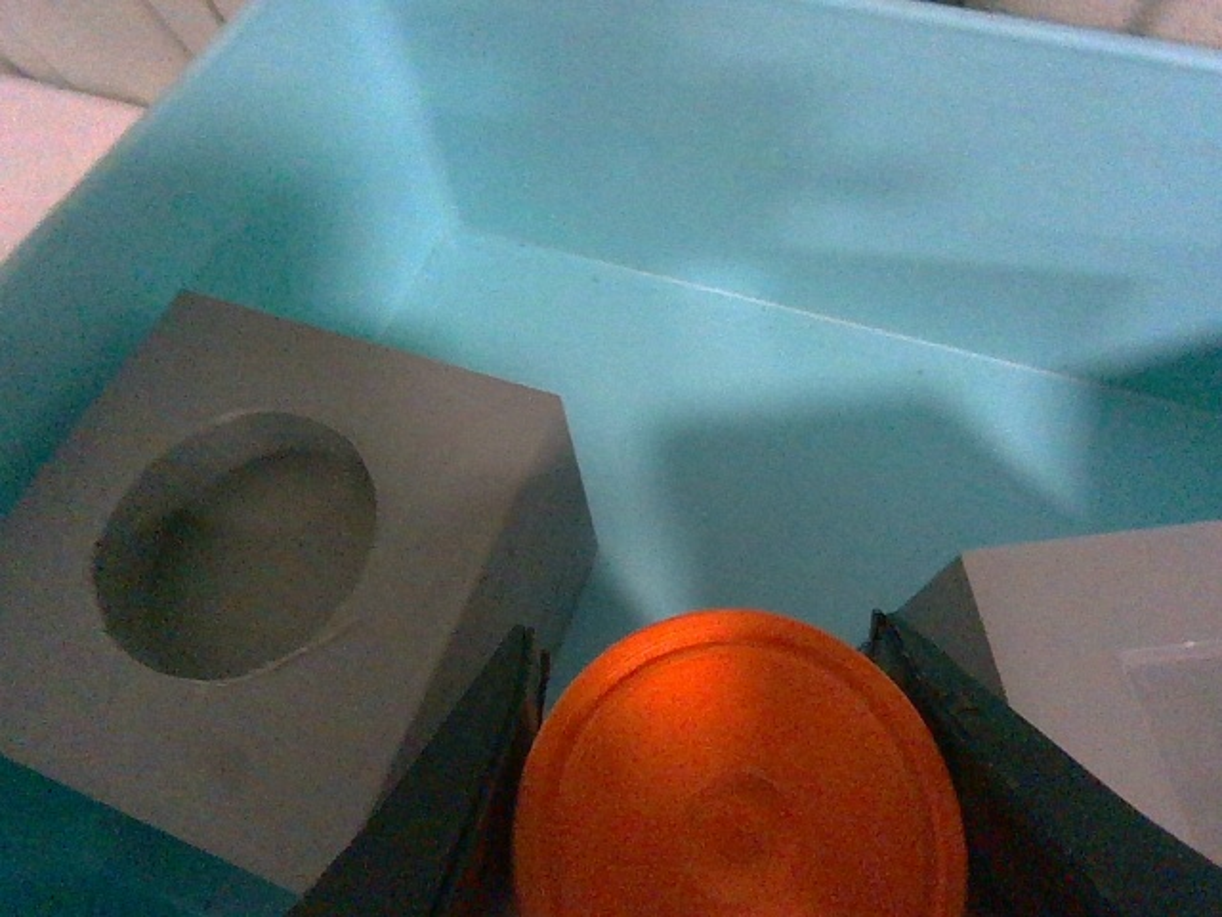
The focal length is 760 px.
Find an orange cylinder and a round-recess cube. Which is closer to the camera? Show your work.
Orange cylinder: at (734, 772), depth ≈ 7.8 cm
Round-recess cube: at (251, 575), depth ≈ 14.1 cm
Compare the depths: 7.8 < 14.1
Closer to the camera: orange cylinder
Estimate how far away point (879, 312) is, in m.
0.24
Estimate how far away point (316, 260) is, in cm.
21.2
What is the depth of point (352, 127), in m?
0.21
